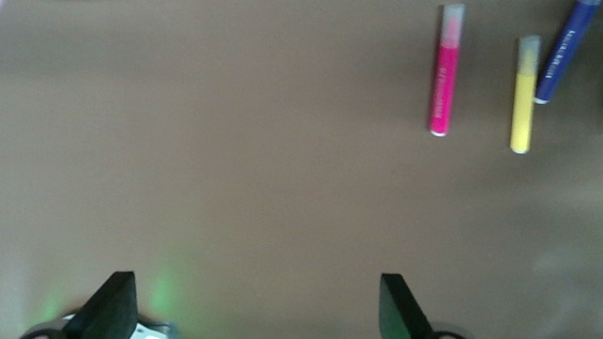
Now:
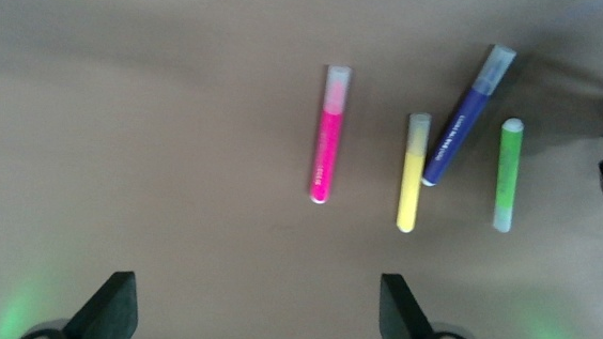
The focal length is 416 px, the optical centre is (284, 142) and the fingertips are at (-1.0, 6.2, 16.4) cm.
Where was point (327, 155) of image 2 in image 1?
[445, 88]
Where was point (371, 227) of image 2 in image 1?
[486, 153]
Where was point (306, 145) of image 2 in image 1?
[425, 83]
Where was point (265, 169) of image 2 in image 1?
[389, 111]
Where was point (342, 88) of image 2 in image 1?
[458, 23]
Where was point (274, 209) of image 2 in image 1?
[397, 148]
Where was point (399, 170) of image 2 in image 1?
[511, 93]
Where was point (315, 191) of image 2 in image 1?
[436, 125]
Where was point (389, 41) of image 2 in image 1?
out of view
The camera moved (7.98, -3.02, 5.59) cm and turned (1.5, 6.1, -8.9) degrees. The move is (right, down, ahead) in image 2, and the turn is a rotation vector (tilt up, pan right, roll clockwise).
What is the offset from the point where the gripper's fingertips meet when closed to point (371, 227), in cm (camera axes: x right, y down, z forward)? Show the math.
Match in image 1: (486, 153)
Lens distortion: small
Corrected for the turn = (486, 153) rotated by (-1.5, -6.1, 8.9) degrees = (430, 190)
Disparity in x = 430 - 371 = 59 px
Pixels from centre = 430 - 284 = 146 px
Depth = (focal length * move right - pixels from centre * move ahead) / disparity = (416 * 7.98 - 146 * 5.59) / 59 = (3319.68 - 816.14) / 59 = 2503.54 / 59 = 42.4 cm
Right of the camera = (x - centre x) * depth / focal length = (371 - 284) * 42.4 / 416 = 8.9 cm
Down from the camera = (y - centre y) * depth / focal length = (227 - 142) * 42.4 / 416 = 8.7 cm
Offset = (right, down, depth) - fingertips = (8.9, 8.7, 42.4) - (-1.0, 6.2, 16.4) = (9.9, 2.5, 26.0) cm
Between the fingers? no
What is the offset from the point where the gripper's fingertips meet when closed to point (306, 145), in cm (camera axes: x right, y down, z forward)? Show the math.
Match in image 1: (425, 83)
Lens distortion: small
Corrected for the turn = (425, 83) rotated by (-1.5, -6.1, 8.9) degrees = (383, 114)
Disparity in x = 383 - 306 = 77 px
Pixels from centre = 383 - 284 = 99 px
Depth = (focal length * move right - pixels from centre * move ahead) / disparity = (416 * 7.98 - 99 * 5.59) / 77 = (3319.68 - 553.41) / 77 = 2766.27 / 77 = 35.9 cm
Right of the camera = (x - centre x) * depth / focal length = (306 - 284) * 35.9 / 416 = 1.9 cm
Down from the camera = (y - centre y) * depth / focal length = (145 - 142) * 35.9 / 416 = 0.3 cm
Offset = (right, down, depth) - fingertips = (1.9, 0.3, 35.9) - (-1.0, 6.2, 16.4) = (2.9, -5.9, 19.5) cm
Between the fingers? no
